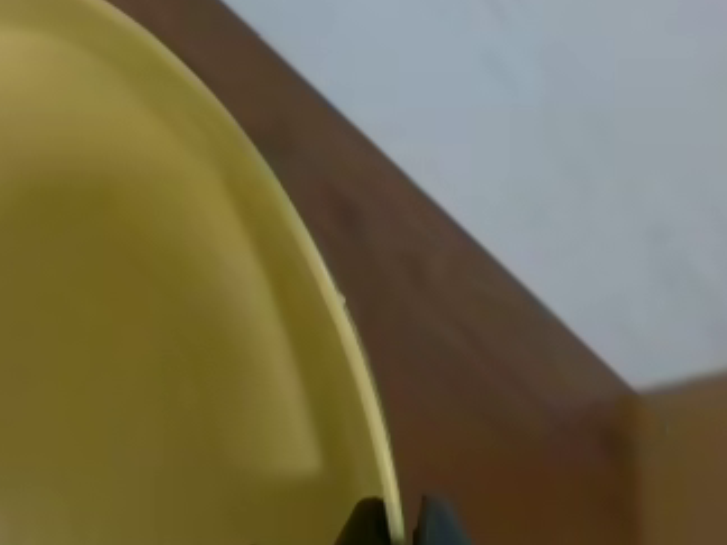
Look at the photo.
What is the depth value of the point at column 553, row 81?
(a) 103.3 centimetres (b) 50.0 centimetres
(b)
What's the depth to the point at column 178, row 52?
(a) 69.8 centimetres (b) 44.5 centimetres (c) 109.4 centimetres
(b)
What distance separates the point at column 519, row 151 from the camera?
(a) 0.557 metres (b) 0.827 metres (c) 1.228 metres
(a)
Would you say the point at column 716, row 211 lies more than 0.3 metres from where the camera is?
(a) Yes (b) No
(a)
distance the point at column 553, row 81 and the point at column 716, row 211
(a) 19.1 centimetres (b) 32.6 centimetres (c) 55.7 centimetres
(a)
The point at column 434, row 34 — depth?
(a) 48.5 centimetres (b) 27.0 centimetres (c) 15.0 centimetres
(a)
